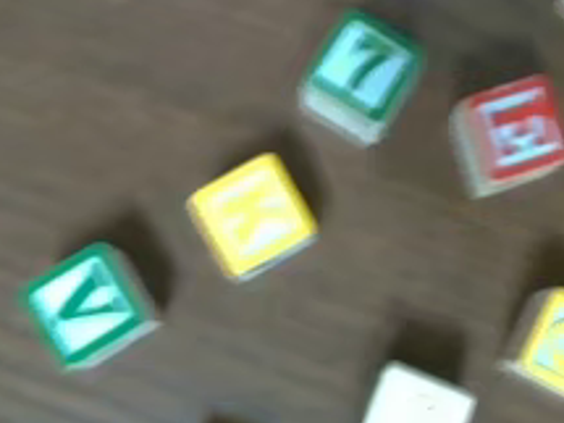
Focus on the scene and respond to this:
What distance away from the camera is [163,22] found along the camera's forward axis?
12.68 inches

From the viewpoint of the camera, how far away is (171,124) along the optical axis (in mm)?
316

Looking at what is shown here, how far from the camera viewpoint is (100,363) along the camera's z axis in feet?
0.996

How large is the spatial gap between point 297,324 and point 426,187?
0.068m

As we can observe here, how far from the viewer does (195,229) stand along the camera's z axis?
31.0 centimetres

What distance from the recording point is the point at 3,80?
1.052 feet

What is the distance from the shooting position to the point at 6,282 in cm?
30.9

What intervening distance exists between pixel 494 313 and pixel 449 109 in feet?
0.252

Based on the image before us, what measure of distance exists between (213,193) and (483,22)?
122mm

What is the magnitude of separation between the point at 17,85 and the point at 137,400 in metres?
0.120

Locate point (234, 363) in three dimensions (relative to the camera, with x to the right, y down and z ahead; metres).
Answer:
(-0.016, 0.054, 0.302)

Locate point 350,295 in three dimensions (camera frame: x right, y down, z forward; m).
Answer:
(0.025, 0.030, 0.304)

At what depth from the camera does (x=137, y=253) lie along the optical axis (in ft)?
1.014

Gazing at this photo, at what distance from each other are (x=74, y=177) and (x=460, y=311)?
0.146 meters

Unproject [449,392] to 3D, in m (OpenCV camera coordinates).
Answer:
(0.054, 0.058, 0.268)

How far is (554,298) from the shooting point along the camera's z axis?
0.272m

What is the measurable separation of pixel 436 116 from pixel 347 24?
5.1 cm

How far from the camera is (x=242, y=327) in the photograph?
0.997 ft
